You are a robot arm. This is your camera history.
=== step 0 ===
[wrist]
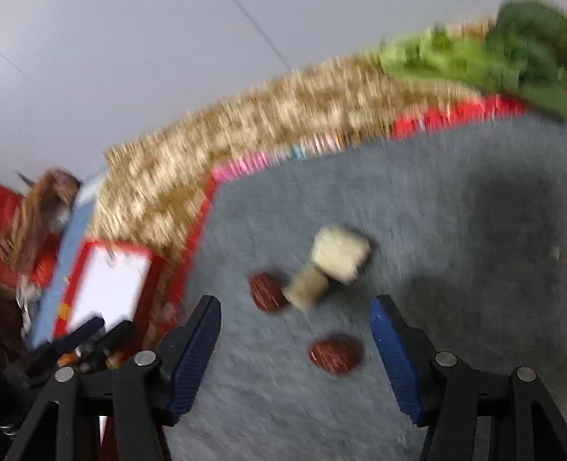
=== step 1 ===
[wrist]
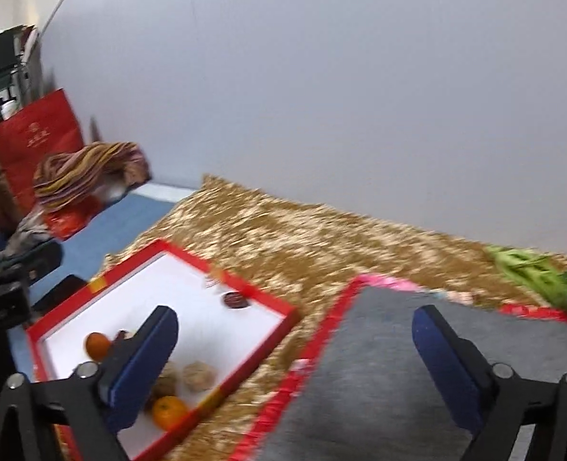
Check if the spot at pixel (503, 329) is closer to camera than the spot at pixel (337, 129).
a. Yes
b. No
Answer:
a.
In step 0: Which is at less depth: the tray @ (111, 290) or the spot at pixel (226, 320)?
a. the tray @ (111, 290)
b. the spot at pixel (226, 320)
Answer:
b.
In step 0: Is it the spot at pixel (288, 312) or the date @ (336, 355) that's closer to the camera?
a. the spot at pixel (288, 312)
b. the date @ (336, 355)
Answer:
b.
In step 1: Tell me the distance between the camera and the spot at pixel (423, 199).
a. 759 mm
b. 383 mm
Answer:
b.
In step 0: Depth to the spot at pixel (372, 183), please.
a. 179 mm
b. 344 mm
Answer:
a.
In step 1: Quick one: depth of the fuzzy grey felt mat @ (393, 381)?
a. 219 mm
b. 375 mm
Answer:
a.
